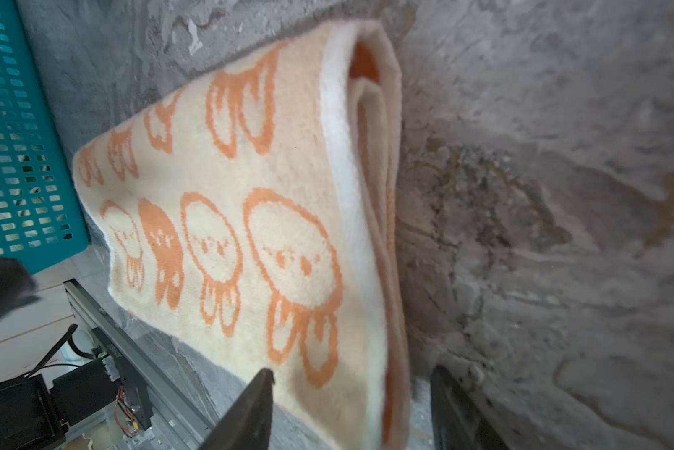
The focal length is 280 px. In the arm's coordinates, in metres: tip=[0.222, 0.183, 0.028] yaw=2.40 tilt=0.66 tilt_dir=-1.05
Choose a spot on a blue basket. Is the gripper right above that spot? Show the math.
Blue basket: pixel (25, 218)
Spot straight below the gripper: (349, 384)
Offset right in the image: about -0.401 m
Offset up in the image: about -0.003 m
Image right, in the arm's axes = (cos(yaw), sin(yaw)) = (cos(2.40), sin(2.40)) = (-0.737, 0.675)
Image up, in the arm's axes = (-sin(yaw), cos(yaw)) = (-0.675, -0.737)
Move = offset right * image right + offset up * image up = -0.401 * (-0.737, 0.675) + (-0.003) * (-0.675, -0.737) = (0.298, -0.268) m
New position = tip + move = (0.222, 0.183) + (0.298, -0.268) = (0.520, -0.085) m
Length of the move = sqrt(0.298^2 + (-0.268)^2) = 0.401 m
Lined up (within 0.02 m)? 0.401 >= 0.02, so no
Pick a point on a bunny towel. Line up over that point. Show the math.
Bunny towel: pixel (238, 190)
Spot straight below the gripper: (349, 384)
Offset right in the image: about -0.047 m
Offset up in the image: about 0.057 m
Image right, in the arm's axes = (cos(yaw), sin(yaw)) = (cos(2.40), sin(2.40)) = (-0.737, 0.675)
Image up, in the arm's axes = (-sin(yaw), cos(yaw)) = (-0.675, -0.737)
Move = offset right * image right + offset up * image up = -0.047 * (-0.737, 0.675) + 0.057 * (-0.675, -0.737) = (-0.004, -0.074) m
New position = tip + move = (0.222, 0.183) + (-0.004, -0.074) = (0.218, 0.109) m
Length of the move = sqrt((-0.004)^2 + (-0.074)^2) = 0.074 m
Lined up to begin with (within 0.02 m)? 0.074 >= 0.02, so no
